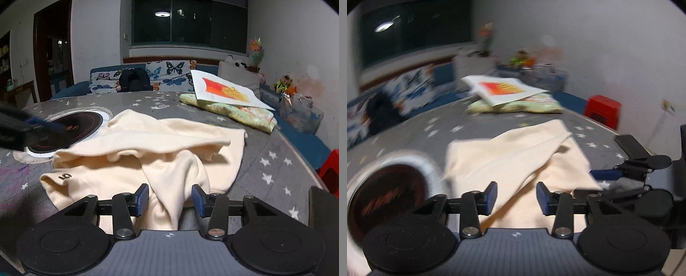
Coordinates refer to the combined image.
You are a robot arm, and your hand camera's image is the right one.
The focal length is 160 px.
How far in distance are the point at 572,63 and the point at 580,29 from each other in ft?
1.16

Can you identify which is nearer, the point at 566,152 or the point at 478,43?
the point at 566,152

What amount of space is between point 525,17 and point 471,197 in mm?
1941

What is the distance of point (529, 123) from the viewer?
397 mm

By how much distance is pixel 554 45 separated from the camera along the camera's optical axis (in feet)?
4.28

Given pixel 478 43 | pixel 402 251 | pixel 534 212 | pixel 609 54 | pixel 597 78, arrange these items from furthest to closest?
1. pixel 478 43
2. pixel 597 78
3. pixel 609 54
4. pixel 534 212
5. pixel 402 251

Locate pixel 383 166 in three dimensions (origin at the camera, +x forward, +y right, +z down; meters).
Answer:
(0.261, -0.303, 0.045)

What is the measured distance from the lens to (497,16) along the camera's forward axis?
158.4 cm

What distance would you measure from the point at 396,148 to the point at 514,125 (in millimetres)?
310

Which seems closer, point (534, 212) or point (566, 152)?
point (534, 212)

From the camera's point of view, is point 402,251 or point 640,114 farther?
point 640,114

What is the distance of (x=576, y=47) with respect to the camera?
1154 millimetres

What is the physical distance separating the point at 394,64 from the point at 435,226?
2465 mm

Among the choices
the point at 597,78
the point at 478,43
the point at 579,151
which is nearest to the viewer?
the point at 579,151

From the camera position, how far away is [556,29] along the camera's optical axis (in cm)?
119.0

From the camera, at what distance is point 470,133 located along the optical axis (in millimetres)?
358

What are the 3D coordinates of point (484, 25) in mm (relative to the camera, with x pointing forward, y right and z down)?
(1847, -495, -1827)

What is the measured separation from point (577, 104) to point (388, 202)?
136.0 cm

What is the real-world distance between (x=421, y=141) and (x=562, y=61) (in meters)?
1.46

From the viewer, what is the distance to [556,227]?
6.1 centimetres

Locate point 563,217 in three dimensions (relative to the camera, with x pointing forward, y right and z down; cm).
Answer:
(6.9, 2.3, 3.5)

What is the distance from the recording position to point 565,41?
119.9 cm

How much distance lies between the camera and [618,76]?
101.8 cm
